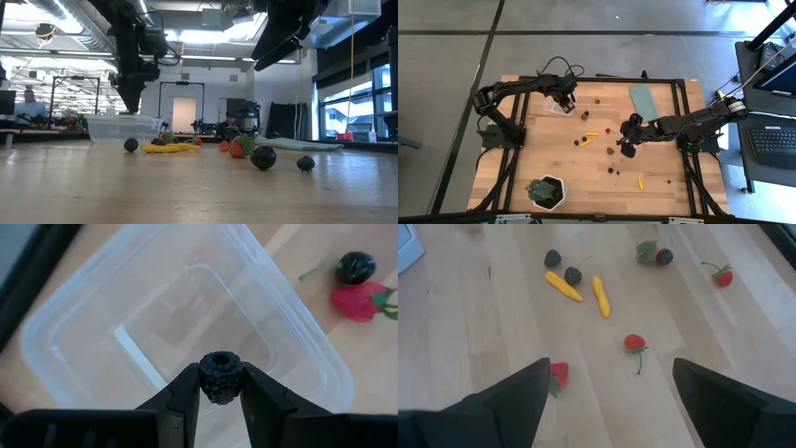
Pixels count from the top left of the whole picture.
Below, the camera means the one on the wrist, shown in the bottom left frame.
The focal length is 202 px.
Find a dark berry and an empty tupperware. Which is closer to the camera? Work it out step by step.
Dark berry: pixel (220, 377), depth ≈ 9.1 cm
Empty tupperware: pixel (93, 317), depth ≈ 20.4 cm
Comparison: 9.1 < 20.4
Closer to the camera: dark berry
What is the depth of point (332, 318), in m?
0.177
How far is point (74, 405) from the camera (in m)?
0.219
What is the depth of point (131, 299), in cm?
19.7
